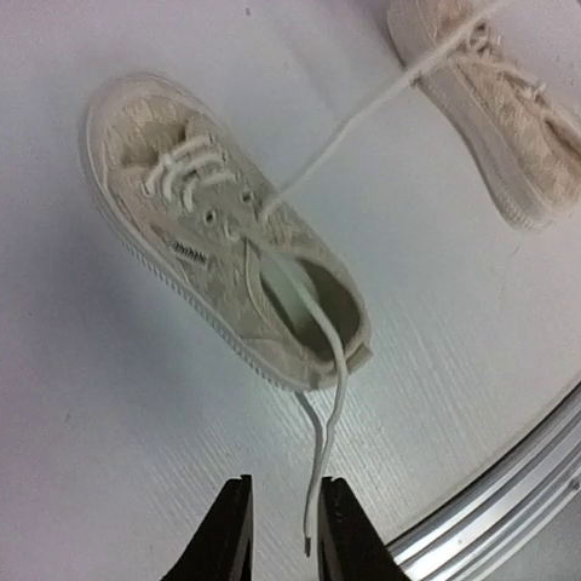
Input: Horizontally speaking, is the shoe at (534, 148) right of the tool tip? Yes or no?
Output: Yes.
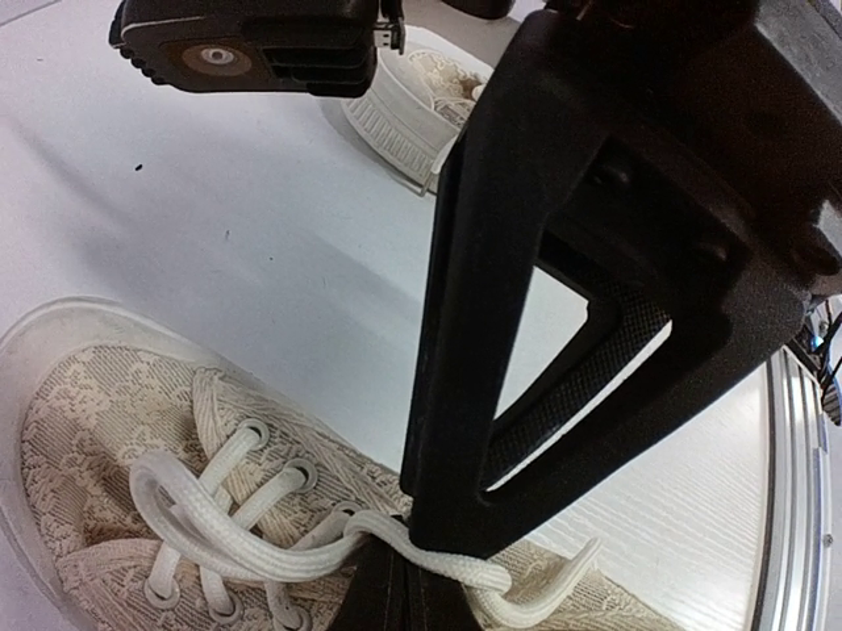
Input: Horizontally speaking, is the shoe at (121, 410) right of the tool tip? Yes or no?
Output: No.
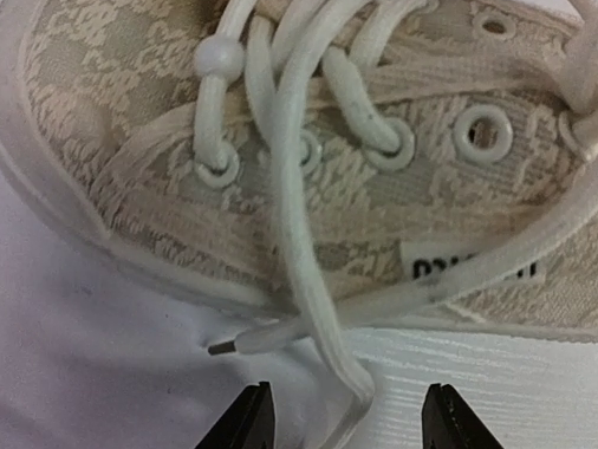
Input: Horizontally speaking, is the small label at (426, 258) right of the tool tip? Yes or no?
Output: Yes.
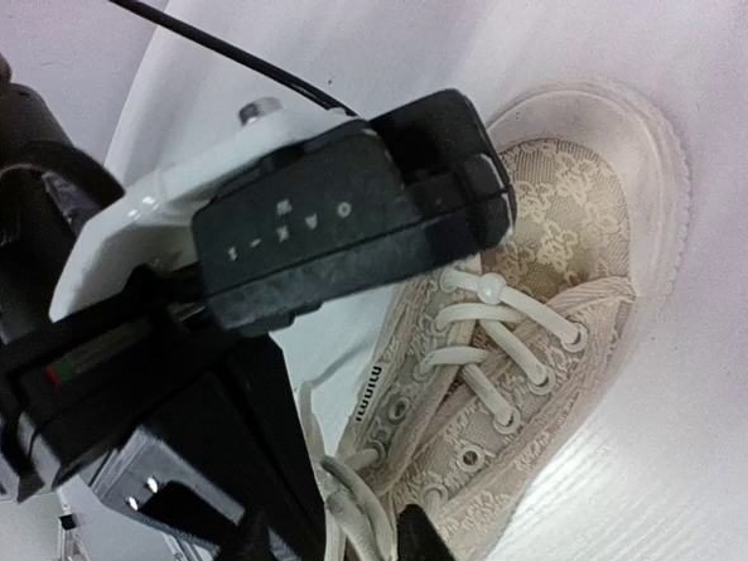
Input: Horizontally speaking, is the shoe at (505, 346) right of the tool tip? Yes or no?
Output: Yes.
